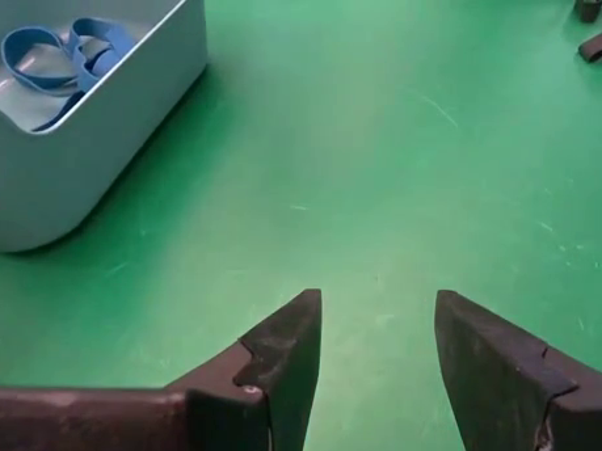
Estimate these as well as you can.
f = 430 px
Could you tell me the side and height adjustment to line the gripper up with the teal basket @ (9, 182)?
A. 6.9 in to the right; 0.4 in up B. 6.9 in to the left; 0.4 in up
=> B.
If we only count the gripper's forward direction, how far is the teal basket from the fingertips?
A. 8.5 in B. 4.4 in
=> B.
